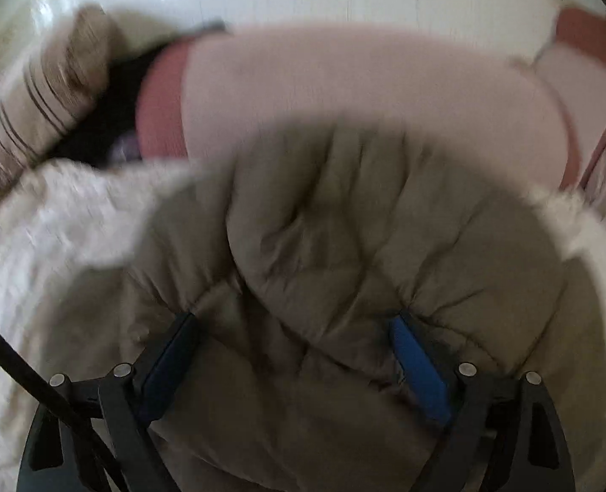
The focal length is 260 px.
1. nearer the camera? the jacket near x=339, y=223 or pixel x=386, y=62
[A] pixel x=386, y=62 [B] the jacket near x=339, y=223
[B] the jacket near x=339, y=223
2. 500 millimeters: is pixel x=369, y=110 farther than that from the camera?
[A] Yes [B] No
[B] No
3. i need the depth for pixel x=225, y=65
[A] 54 millimeters [B] 244 millimeters [C] 115 millimeters
[B] 244 millimeters
4. distance from camera to pixel x=311, y=85?
[A] 168 millimeters [B] 373 millimeters [C] 250 millimeters
[C] 250 millimeters
5. Is pixel x=339, y=68 less than 100 millimeters out from the lens?
[A] Yes [B] No
[B] No
